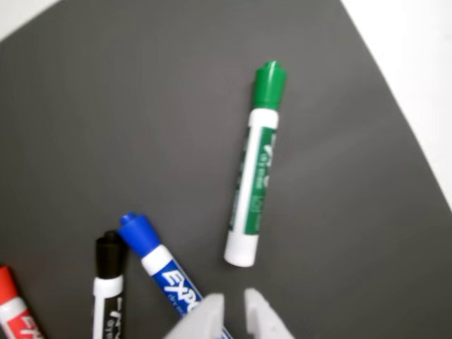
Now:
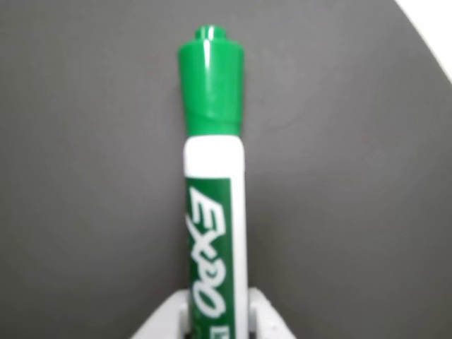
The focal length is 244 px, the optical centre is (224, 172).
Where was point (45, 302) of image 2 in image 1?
[157, 192]
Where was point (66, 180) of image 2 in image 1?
[186, 123]
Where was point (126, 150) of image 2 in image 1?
[222, 111]
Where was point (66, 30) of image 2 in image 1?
[202, 43]
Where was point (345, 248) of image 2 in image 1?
[331, 179]
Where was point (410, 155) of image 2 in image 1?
[370, 134]
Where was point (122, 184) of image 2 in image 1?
[217, 129]
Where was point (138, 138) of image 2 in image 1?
[230, 106]
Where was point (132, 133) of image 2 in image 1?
[227, 103]
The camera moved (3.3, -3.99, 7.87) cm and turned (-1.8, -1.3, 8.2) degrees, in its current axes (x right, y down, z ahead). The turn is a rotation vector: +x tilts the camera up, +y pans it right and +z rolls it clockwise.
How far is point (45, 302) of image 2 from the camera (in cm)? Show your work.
Same point in image 1: (157, 192)
Lens distortion: small
Corrected for the turn = (157, 192) rotated by (1.8, 1.3, -8.2) degrees = (166, 193)
Shift in x = 166 − 45 = 121 px
Pixels from centre = 166 − 224 = -58 px
Depth = (focal length × move right − pixels from centre × move ahead) / shift = (244 × 3.3 − (-58) × 7.87) / 121 = (805.2 − (-456.46)) / 121 = 1261.66 / 121 = 10.4 cm
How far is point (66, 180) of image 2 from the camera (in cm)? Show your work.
Same point in image 1: (186, 123)
Lens distortion: small
Corrected for the turn = (186, 123) rotated by (1.8, 1.3, -8.2) degrees = (184, 121)
Shift in x = 184 − 66 = 118 px
Pixels from centre = 184 − 224 = -40 px
Depth = (focal length × move right − pixels from centre × move ahead) / shift = (244 × 3.3 − (-40) × 7.87) / 118 = (805.2 − (-314.8)) / 118 = 1120 / 118 = 9.5 cm
